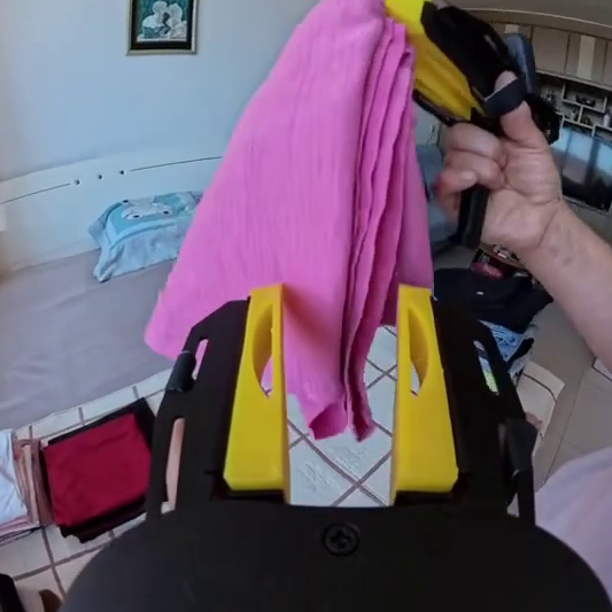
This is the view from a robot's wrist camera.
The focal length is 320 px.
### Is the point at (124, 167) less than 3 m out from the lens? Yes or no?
Yes

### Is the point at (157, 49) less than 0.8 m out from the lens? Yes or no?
No

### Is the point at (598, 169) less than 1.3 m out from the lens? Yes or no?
No

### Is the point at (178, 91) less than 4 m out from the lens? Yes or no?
Yes

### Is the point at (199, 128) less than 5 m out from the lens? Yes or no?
Yes

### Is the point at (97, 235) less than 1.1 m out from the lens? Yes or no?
No

